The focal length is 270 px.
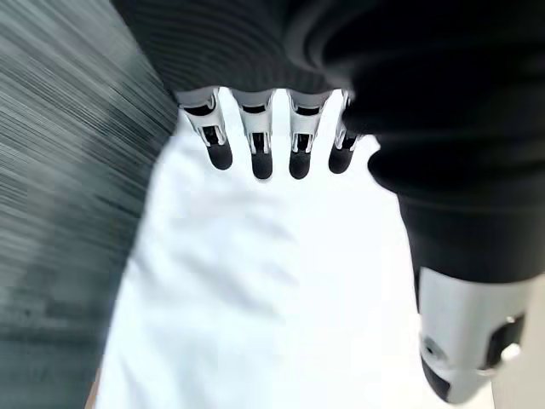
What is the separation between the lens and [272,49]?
0.220 ft

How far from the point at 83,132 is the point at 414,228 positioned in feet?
1.994

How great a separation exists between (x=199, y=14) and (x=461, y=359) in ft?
0.363

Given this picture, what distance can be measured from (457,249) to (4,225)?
1.921ft

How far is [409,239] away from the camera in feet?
0.240

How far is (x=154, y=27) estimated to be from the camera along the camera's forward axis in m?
0.069

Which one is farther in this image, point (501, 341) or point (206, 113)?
point (206, 113)

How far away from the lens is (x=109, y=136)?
53.4cm

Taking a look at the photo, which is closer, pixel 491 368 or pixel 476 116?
pixel 476 116

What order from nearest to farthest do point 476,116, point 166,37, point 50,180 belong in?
point 476,116
point 166,37
point 50,180

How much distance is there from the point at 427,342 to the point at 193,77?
0.107m

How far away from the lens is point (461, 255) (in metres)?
0.062

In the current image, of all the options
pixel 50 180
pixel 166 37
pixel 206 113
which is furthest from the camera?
pixel 50 180

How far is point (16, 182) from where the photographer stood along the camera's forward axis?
42.2 cm

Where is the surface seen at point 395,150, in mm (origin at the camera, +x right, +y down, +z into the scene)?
(27, -16, 62)

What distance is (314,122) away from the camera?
0.154 meters

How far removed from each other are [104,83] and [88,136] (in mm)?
113

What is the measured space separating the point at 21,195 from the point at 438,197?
1.912 ft

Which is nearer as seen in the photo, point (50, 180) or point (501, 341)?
point (501, 341)

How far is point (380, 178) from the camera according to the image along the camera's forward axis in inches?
2.63

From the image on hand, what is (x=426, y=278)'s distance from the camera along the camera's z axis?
0.072 meters

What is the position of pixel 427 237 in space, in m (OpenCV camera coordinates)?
(0.037, 0.004, 0.066)

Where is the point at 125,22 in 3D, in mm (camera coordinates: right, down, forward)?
(-40, -52, 70)
